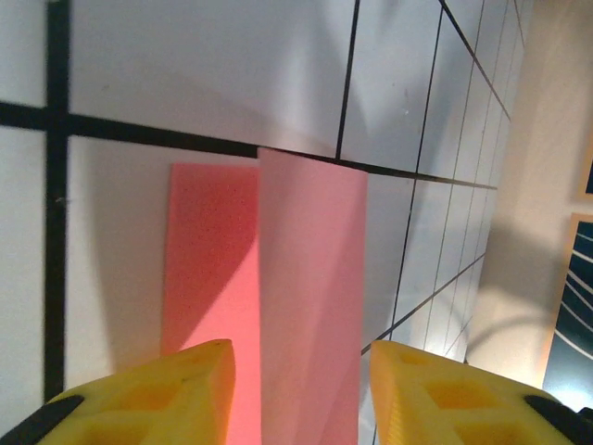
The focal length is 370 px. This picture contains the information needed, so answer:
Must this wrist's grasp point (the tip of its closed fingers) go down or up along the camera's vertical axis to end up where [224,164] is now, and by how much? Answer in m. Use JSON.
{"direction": "up", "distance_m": 0.050}

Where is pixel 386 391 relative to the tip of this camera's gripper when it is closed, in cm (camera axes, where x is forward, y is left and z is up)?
(-1.5, -1.8, -0.2)

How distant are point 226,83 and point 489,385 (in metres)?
0.09

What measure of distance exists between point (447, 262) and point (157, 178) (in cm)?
32.1

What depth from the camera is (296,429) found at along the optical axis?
148mm

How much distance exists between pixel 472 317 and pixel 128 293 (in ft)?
2.04

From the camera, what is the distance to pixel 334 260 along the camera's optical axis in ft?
0.49

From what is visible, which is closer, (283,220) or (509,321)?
(283,220)

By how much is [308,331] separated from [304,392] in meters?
0.03

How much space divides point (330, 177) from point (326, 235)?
22 mm

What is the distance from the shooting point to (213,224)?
0.319 ft

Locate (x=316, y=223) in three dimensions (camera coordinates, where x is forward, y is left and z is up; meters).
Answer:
(0.133, -0.008, 0.000)

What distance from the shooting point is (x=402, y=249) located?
9.03 inches

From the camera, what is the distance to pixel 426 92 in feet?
0.70

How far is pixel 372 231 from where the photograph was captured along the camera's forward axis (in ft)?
0.60

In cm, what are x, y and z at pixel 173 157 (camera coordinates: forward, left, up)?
(8.4, 2.8, 1.5)

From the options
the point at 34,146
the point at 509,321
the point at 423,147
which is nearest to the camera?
the point at 34,146

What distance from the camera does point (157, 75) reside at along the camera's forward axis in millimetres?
77

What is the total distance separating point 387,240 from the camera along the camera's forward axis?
0.20 metres

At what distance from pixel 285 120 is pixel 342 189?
4.4 centimetres

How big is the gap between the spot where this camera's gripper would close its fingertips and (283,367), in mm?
41

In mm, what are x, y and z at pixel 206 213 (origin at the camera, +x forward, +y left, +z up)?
(94, 23, 3)

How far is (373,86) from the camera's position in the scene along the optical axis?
0.16 meters

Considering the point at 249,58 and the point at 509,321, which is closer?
the point at 249,58

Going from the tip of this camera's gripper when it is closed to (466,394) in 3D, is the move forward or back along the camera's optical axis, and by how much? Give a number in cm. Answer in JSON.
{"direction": "back", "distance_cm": 2.2}

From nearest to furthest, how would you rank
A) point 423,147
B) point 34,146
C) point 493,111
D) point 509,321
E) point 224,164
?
point 34,146 → point 224,164 → point 423,147 → point 493,111 → point 509,321

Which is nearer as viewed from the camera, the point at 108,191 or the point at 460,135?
the point at 108,191
